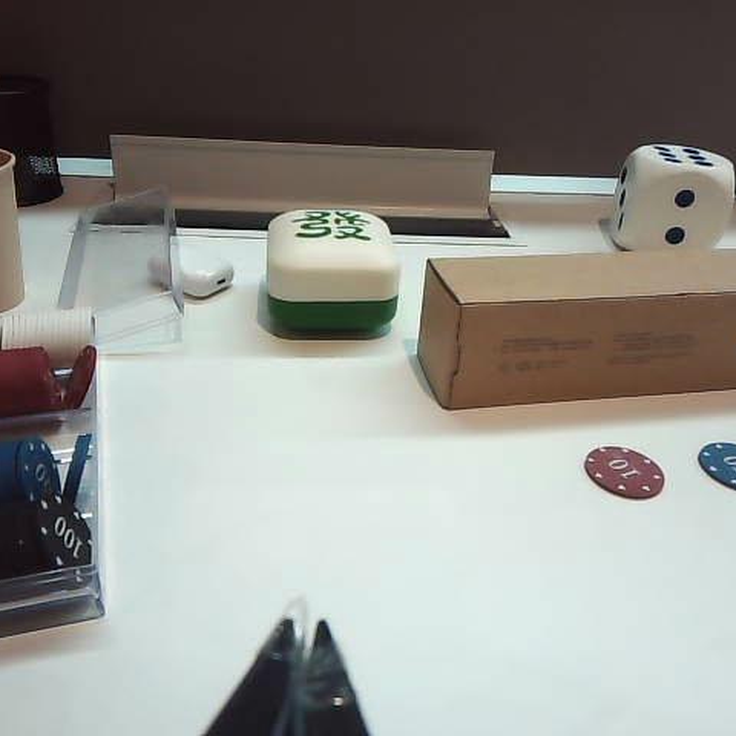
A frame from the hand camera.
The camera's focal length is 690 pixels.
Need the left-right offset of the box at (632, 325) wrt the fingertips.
From here, 15.5 cm to the right.
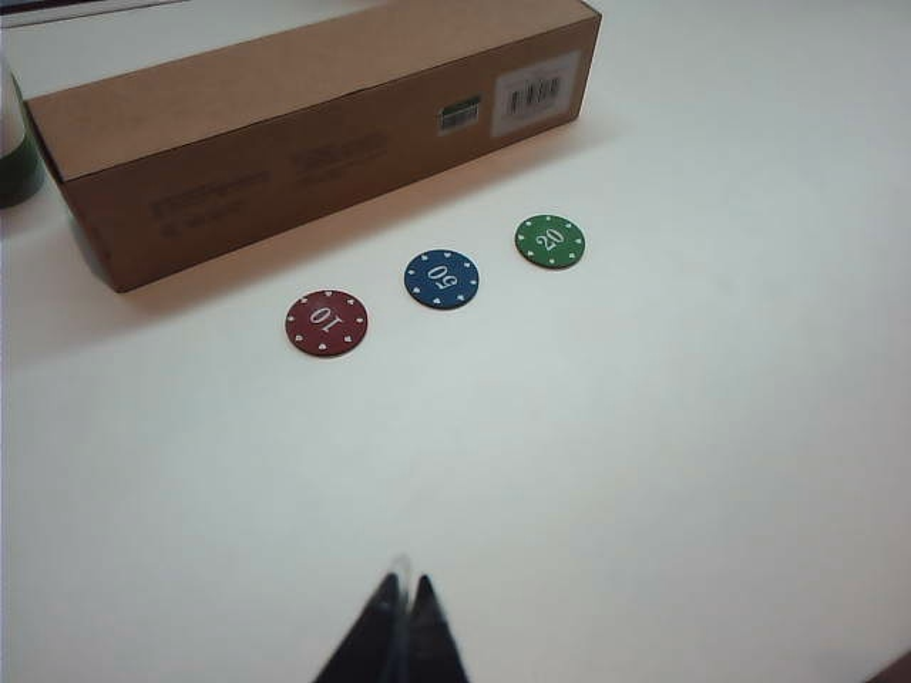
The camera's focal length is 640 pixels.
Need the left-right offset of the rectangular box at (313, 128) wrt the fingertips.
From here, 6.7 cm to the left.
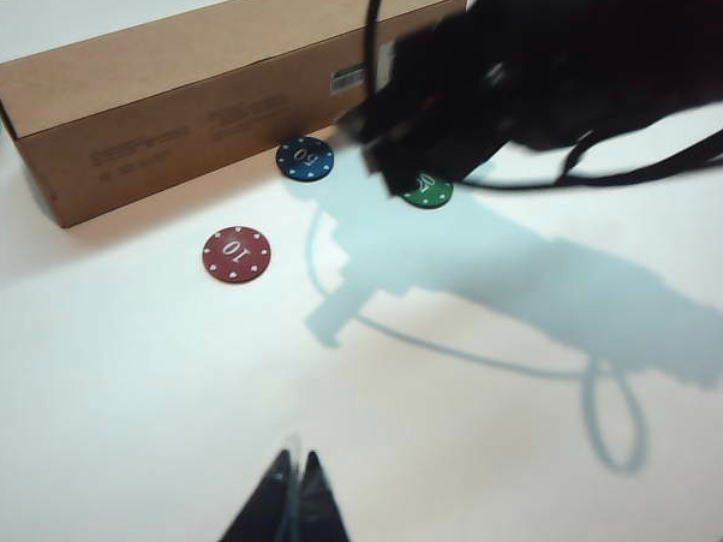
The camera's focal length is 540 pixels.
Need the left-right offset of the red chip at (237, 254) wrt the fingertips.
From here, 5.7 cm to the left.
